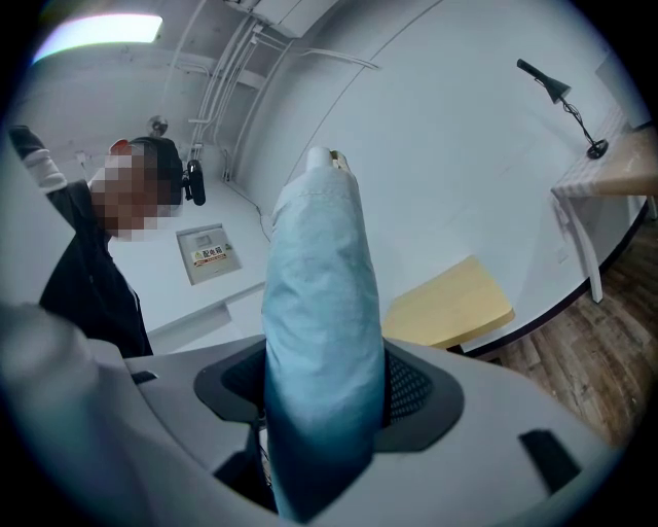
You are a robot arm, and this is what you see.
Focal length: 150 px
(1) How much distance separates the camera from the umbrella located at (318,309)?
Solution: 0.069 m
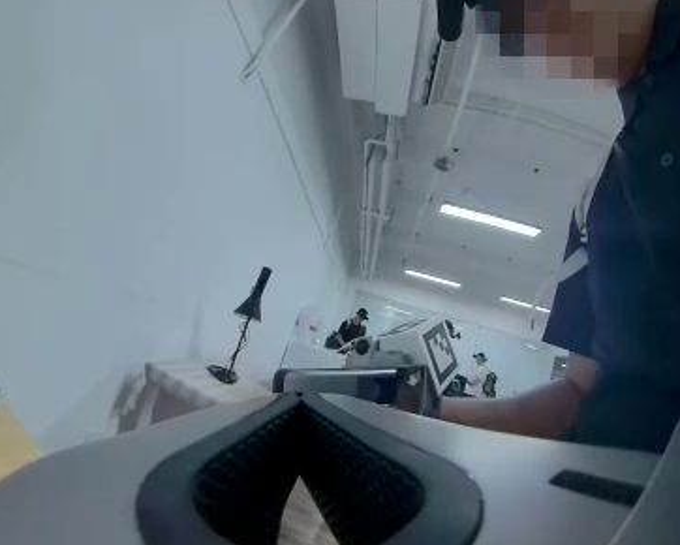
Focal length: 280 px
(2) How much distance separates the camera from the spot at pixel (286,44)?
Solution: 1.319 m
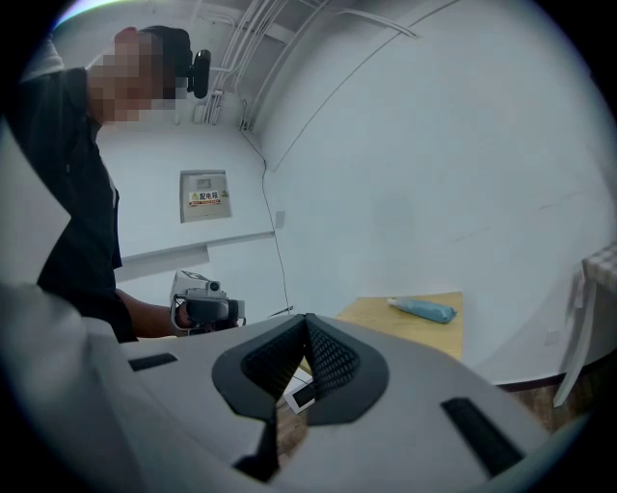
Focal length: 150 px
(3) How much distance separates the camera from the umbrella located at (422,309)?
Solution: 0.454 m
